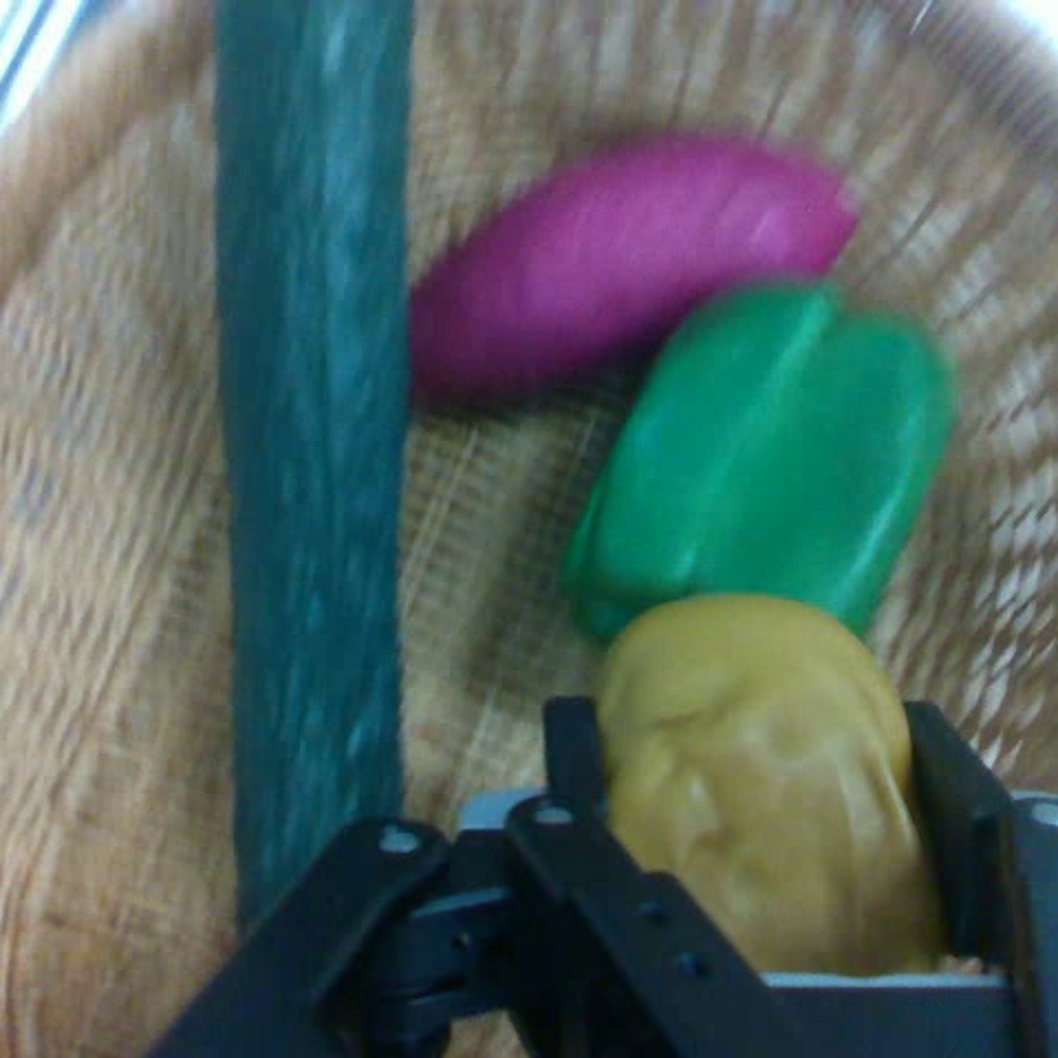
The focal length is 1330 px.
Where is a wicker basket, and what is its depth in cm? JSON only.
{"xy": [23, 607], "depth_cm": 30.9}
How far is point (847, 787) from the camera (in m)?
0.153
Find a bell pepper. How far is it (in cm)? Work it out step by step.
Pixel: (776, 452)
Edge pixels: (626, 421), (901, 545)
Apparent span = sqrt((901 - 626)**2 + (545 - 421)**2) = 302 px
Actual span ~ 5.7 cm
Depth = focal length * actual span / apparent span = 1330 * 5.7 / 302 = 25.1 cm
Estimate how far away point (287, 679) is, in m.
0.264
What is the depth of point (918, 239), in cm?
29.3
